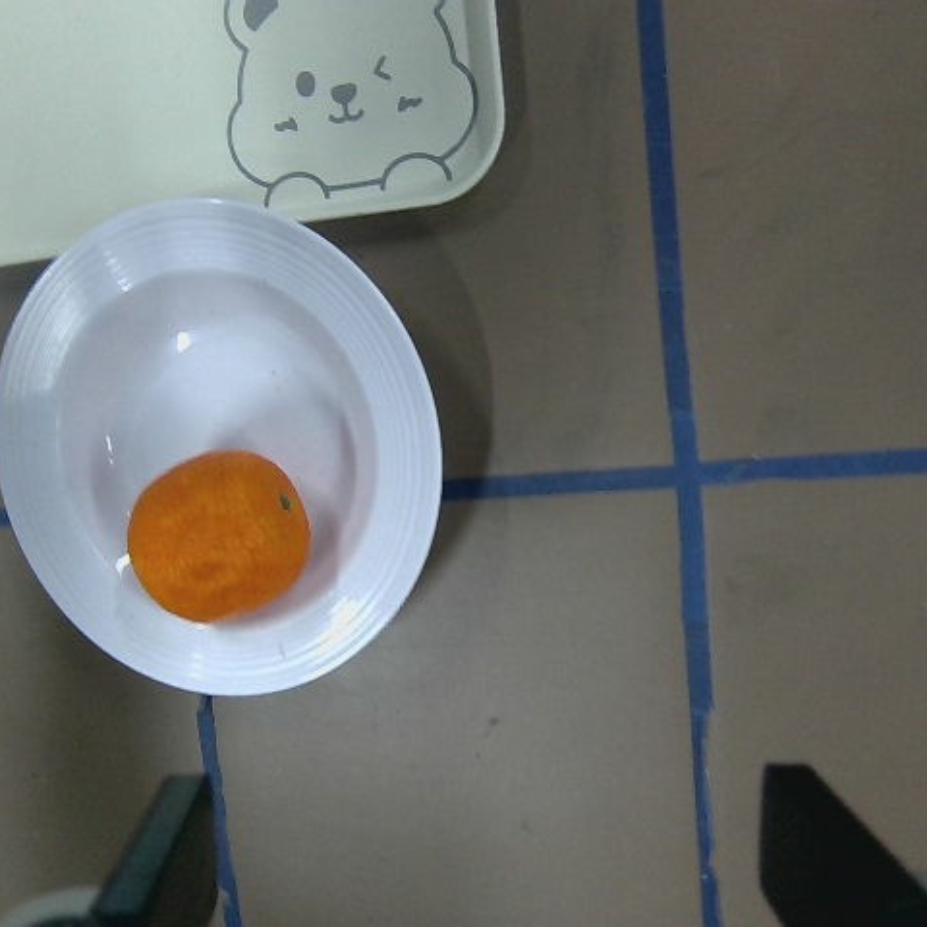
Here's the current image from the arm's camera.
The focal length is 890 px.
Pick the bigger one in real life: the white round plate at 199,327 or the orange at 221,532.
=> white round plate
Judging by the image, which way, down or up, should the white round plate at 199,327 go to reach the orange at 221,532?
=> down
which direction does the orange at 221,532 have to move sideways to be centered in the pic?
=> right
